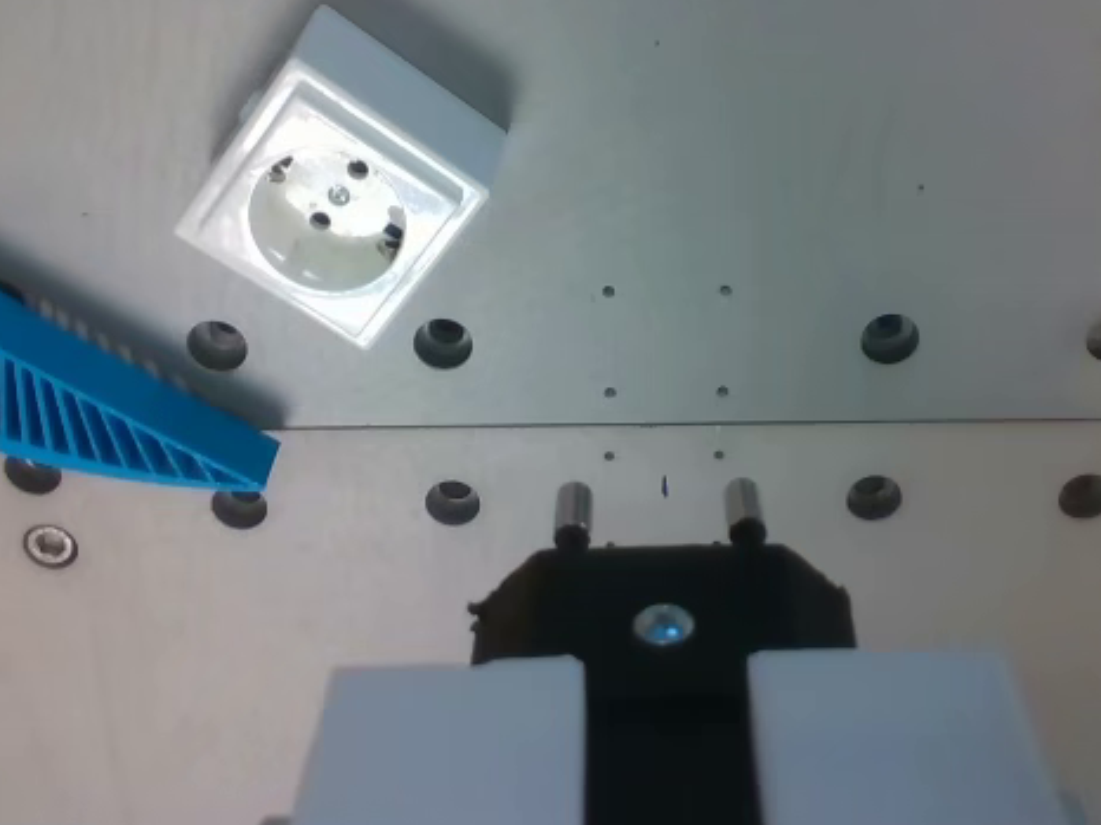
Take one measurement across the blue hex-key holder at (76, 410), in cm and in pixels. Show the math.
Actual span: about 3.6 cm
Edge pixels: (26, 456), (87, 344)
Span in the image = sqrt((87 - 26)^2 + (456 - 344)^2) = 128 px
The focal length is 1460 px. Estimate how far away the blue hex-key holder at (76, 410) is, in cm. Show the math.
Depth = focal length * actual span / span in the image = 1460 * 3.6 / 128 = 41.1 cm
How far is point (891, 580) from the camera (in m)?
0.493
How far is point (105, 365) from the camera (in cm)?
43.1
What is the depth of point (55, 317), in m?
0.442
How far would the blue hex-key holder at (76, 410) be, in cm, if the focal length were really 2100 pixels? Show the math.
Depth = focal length * actual span / span in the image = 2100 * 3.6 / 128 = 59.1 cm
